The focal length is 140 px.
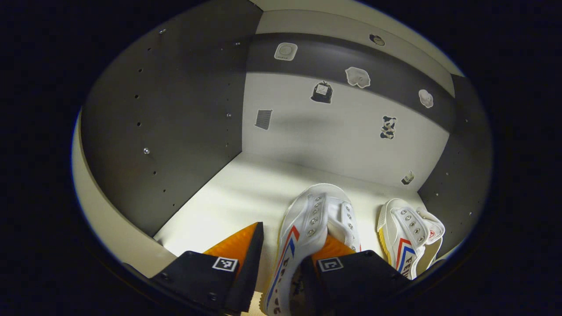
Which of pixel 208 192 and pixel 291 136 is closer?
pixel 208 192

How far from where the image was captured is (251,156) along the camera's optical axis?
325 millimetres

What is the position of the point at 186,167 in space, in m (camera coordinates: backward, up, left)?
(-0.163, -0.012, 0.130)

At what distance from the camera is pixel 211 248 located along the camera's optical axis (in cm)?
7.8

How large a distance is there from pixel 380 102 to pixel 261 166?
0.907ft

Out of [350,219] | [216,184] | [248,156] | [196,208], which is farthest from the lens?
[248,156]

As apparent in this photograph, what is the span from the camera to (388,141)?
216 mm

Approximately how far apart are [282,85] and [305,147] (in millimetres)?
148

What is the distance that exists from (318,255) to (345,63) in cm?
28.9

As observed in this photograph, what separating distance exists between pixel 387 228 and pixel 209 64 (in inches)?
14.13

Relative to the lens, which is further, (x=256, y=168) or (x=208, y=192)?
(x=256, y=168)

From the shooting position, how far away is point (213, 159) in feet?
0.74

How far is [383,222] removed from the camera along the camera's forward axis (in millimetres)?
143

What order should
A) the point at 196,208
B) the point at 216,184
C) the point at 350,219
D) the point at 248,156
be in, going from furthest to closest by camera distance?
the point at 248,156 → the point at 216,184 → the point at 196,208 → the point at 350,219

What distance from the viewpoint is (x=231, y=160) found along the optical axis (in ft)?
0.97

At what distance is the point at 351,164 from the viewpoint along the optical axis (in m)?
0.27

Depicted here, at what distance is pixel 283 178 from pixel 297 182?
0.092 ft

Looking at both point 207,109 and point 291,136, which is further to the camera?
point 291,136

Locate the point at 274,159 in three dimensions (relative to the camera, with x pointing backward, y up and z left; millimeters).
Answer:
(-325, 0, 14)

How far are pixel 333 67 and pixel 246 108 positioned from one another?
19.5cm

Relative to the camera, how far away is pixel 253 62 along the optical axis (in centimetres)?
20.5

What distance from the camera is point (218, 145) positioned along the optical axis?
0.763 feet

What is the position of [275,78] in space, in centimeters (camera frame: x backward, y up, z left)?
(-21.8, 17.0, 1.0)
